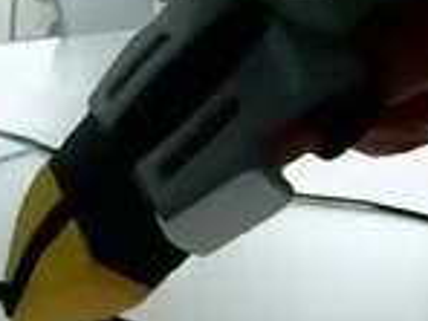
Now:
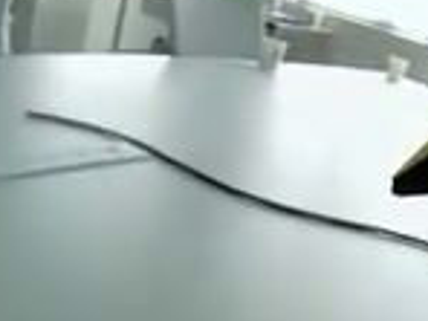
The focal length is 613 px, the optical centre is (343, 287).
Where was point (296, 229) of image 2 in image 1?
hidden
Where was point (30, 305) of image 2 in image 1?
out of view
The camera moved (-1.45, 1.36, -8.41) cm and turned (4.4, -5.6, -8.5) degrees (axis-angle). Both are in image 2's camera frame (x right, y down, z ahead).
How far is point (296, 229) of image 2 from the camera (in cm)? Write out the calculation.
In image 1: hidden, so can't triangulate
Depth ~ 62.6 cm
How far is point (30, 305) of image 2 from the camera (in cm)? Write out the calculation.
In image 1: out of view, so can't triangulate
Depth ~ 38.2 cm
